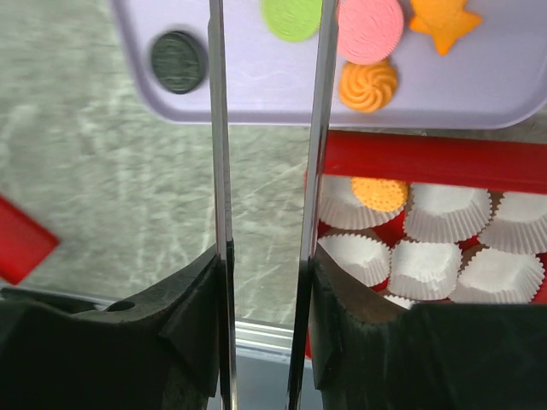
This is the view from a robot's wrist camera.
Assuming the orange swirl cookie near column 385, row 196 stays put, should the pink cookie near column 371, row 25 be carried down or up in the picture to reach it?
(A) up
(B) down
B
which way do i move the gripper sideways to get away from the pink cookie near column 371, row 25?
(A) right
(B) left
B
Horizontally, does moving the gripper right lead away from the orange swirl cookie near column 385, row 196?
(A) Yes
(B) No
B
